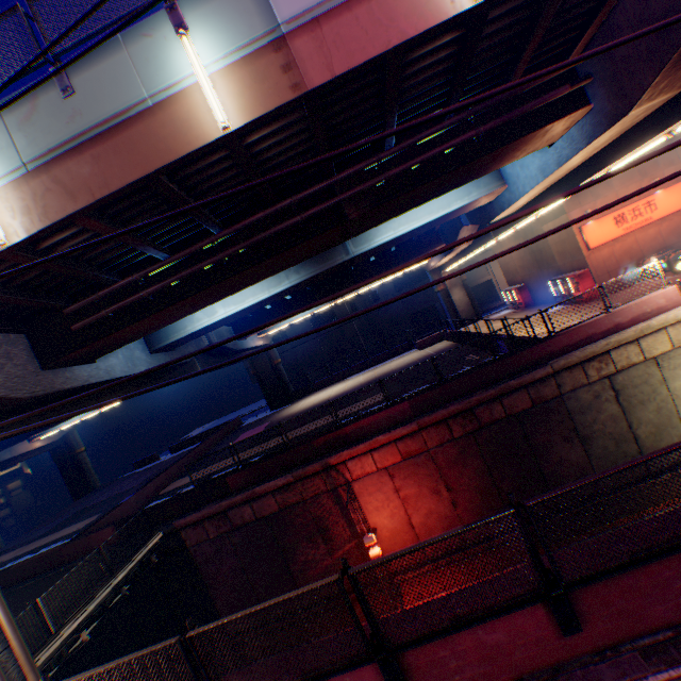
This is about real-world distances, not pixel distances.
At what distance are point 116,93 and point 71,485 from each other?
47563 millimetres

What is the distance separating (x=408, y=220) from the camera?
49.0 feet

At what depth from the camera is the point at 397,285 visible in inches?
1871

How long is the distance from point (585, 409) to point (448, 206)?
10.4 m

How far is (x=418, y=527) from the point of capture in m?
15.1

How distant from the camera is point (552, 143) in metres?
11.2

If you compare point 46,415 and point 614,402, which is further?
point 614,402

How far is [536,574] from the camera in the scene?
4129 millimetres

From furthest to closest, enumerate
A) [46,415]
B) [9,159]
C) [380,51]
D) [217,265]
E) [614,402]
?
[614,402] > [46,415] > [217,265] > [9,159] > [380,51]

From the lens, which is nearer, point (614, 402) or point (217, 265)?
point (217, 265)

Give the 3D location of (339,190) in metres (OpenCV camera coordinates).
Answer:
(-0.02, -4.27, 9.73)

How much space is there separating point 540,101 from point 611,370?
36.2ft

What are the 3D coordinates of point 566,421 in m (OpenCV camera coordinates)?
(9.61, 3.46, 14.48)

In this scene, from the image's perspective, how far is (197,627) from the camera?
4.48 m

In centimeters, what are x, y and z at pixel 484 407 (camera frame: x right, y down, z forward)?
(620, 286, 1463)

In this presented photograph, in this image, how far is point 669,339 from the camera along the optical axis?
14.0 m

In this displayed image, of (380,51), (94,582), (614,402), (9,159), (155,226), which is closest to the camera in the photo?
(380,51)

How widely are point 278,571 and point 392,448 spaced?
25.8 ft

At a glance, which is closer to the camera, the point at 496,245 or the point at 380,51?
the point at 380,51

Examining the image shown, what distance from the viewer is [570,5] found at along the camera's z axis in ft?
24.5

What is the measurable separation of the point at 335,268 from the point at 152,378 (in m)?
11.0

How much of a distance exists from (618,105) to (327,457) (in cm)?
1484

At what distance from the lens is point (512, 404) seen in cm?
1455
